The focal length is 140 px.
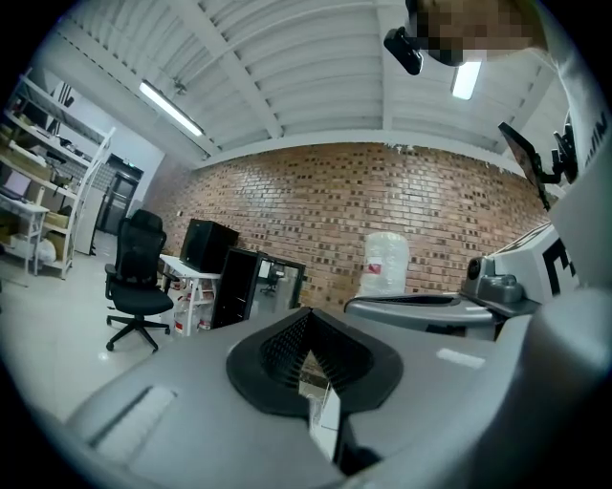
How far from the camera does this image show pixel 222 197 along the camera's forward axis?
182.0 centimetres

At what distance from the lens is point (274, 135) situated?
69.10 inches

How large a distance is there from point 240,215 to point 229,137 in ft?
5.651

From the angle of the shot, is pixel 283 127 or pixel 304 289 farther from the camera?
pixel 283 127

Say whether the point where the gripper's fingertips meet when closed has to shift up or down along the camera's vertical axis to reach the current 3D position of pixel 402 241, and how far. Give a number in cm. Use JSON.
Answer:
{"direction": "up", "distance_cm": 5.2}

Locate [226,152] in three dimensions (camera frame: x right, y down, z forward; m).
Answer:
(-1.475, -1.610, 2.160)

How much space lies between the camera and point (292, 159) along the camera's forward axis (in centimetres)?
156.1

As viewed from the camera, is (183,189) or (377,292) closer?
(377,292)

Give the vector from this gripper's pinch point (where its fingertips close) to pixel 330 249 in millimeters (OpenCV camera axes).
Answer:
(178, 18, 1059)

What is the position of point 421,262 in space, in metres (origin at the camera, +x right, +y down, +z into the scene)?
(0.859, 0.161, 0.921)

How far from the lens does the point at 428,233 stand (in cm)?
94.5

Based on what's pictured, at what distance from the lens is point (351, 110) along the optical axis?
1.319m

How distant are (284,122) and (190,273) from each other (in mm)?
2156

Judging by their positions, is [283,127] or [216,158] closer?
[283,127]

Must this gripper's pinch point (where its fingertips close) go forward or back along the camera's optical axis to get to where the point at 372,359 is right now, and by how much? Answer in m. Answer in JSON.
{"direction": "back", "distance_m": 0.051}

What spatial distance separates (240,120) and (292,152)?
111.7cm

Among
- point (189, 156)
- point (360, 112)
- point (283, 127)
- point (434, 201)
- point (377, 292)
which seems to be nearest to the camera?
point (377, 292)

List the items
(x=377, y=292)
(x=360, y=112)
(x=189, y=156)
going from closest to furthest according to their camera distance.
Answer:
1. (x=377, y=292)
2. (x=360, y=112)
3. (x=189, y=156)

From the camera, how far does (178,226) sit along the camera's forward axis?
210.7cm

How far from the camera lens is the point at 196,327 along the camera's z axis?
1.031 m

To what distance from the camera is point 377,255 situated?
75.0 cm

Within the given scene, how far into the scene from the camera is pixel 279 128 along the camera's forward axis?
5.727 feet

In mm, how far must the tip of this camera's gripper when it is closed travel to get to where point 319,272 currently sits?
1062

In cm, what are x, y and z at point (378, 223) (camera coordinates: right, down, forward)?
(57.1, -13.9, 109.5)

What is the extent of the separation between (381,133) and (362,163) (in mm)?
540

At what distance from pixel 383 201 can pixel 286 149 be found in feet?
4.435

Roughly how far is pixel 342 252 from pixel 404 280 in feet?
1.707
